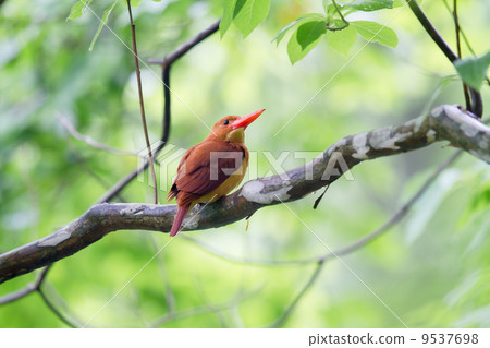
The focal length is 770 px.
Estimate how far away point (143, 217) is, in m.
1.179
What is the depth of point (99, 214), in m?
1.184
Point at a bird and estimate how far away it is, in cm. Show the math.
Location: (211, 166)
Opposite edges: (170, 236), (261, 109)
Size in the image = √((261 − 170)² + (236 − 109)²) = 156 px
Actual size ≈ 25.0 cm
Depth = focal length × actual size ÷ size in the image = 770 × 25.0 ÷ 156 = 123.4 cm
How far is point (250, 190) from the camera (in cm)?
110.3
